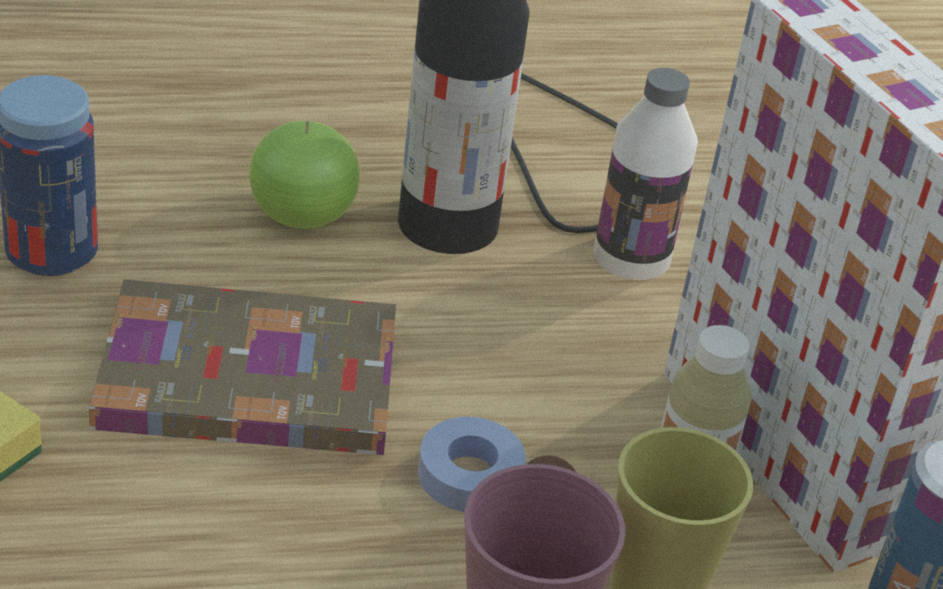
Looking at the bottle at (647, 180) and the cup at (681, 490), what sits nearer the lens is the cup.
Of the spot at (899, 258) and the book at (246, 368), the one in front from the camera's view is the spot at (899, 258).
Measured from the camera, the spot at (493, 538) is 997 mm away.
The distance from the camera to the spot at (538, 542) is 1009 mm.
